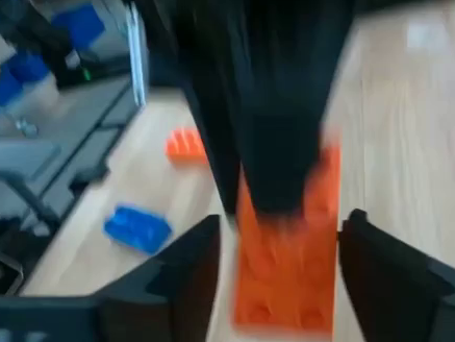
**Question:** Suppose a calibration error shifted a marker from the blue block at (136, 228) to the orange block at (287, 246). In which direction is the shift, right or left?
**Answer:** right

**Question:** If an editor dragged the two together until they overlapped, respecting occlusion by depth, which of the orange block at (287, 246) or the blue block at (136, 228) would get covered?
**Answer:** the blue block

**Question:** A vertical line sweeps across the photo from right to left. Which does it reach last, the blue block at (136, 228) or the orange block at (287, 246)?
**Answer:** the blue block

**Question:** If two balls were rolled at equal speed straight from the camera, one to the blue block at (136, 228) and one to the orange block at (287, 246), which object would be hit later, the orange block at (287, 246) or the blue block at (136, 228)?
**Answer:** the blue block

